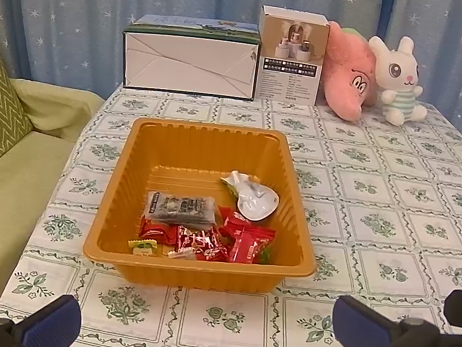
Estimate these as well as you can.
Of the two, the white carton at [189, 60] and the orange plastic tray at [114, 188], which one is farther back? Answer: The white carton
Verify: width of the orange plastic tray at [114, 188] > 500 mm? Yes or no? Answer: No
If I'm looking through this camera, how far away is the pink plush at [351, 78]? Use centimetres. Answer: 74.1 cm
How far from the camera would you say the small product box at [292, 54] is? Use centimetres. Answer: 72.3 cm
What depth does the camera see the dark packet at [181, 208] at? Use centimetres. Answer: 45.8 cm
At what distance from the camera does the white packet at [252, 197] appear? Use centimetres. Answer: 46.7 cm
